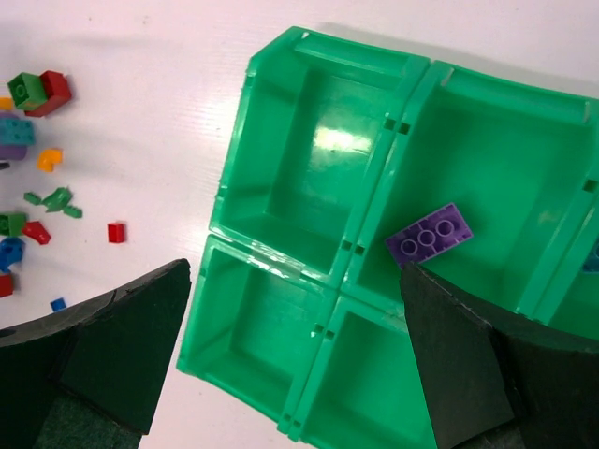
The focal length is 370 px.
Report the depth value at the purple lego at (442, 229). Answer: Roughly 29.7 centimeters
how far sideways is the purple lego at (442, 229) from the tool tip Answer: Right by 11.4 centimeters
